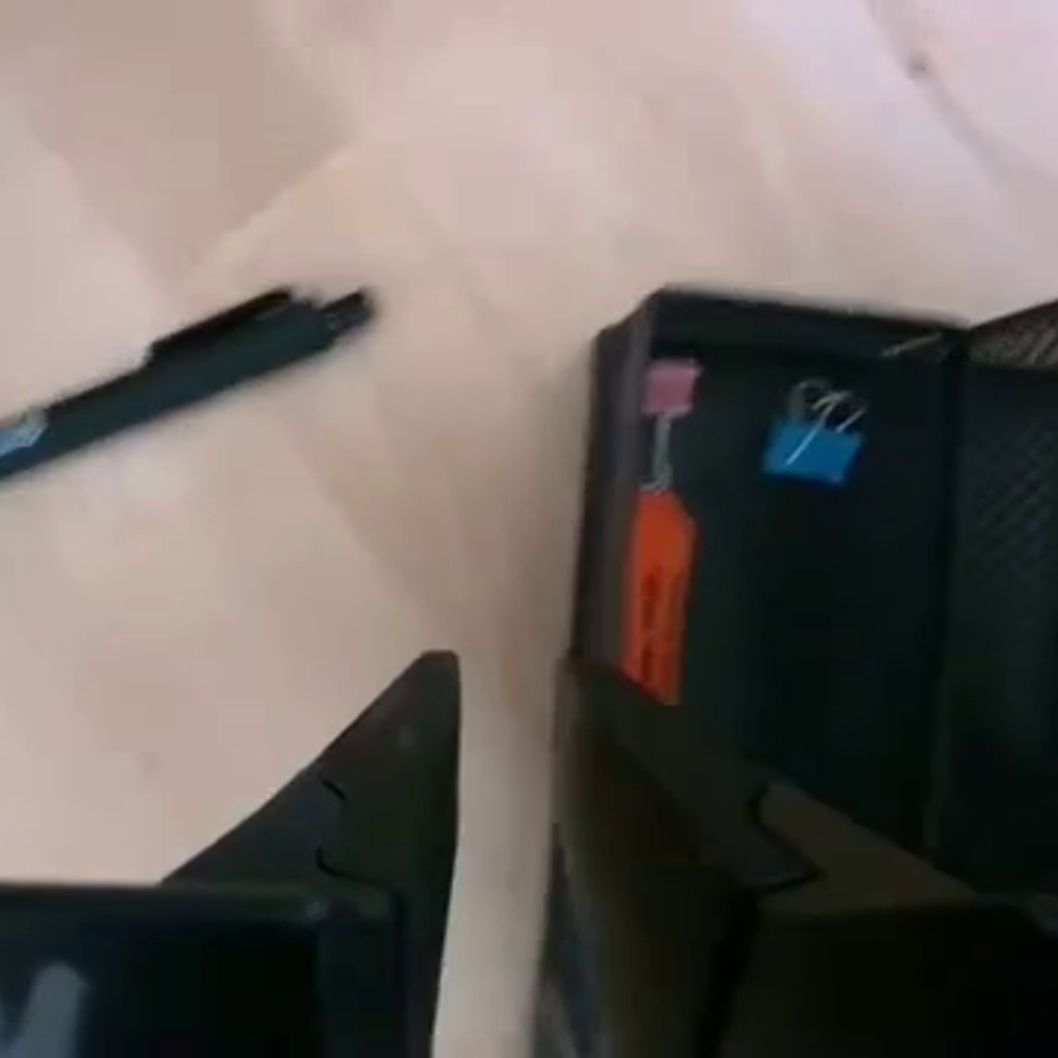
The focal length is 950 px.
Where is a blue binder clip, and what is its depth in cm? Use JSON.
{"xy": [812, 445], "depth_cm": 18.2}
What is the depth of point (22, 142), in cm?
17.9
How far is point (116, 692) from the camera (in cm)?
18.2
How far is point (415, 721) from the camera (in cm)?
8.5
